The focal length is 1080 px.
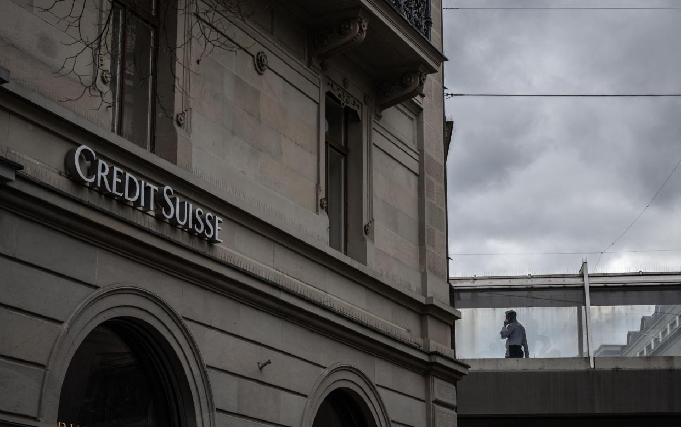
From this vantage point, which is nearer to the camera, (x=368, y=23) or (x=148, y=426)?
(x=148, y=426)

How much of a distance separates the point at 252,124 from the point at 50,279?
203 inches

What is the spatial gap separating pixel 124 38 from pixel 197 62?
4.07ft

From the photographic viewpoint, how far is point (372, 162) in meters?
18.8

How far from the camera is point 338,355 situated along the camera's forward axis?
16234 mm

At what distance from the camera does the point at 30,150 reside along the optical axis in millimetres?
10898

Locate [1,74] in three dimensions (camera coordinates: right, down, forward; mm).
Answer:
(-3246, -1332, 10305)

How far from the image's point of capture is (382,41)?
18.2 metres

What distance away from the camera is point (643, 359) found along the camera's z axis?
27.5 meters

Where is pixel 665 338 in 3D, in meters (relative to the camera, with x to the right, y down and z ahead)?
(8.54, 3.28, 28.31)

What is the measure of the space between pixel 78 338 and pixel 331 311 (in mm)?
5105

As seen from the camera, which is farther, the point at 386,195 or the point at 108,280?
the point at 386,195

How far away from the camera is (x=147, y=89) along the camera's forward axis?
1377 centimetres

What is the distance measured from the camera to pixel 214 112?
14547 mm

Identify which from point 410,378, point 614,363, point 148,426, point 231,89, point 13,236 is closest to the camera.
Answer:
point 13,236

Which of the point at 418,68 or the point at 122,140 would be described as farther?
the point at 418,68

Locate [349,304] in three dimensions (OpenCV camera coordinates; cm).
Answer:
(15, 143, 1683)

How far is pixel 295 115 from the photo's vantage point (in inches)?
656

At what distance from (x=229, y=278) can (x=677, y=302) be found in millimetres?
18496

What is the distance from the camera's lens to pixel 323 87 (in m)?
17.7

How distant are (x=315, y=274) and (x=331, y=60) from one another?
3965 millimetres

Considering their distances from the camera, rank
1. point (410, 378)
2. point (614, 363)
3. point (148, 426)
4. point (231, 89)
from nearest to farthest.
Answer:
1. point (148, 426)
2. point (231, 89)
3. point (410, 378)
4. point (614, 363)

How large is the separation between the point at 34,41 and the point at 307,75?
6.36 meters
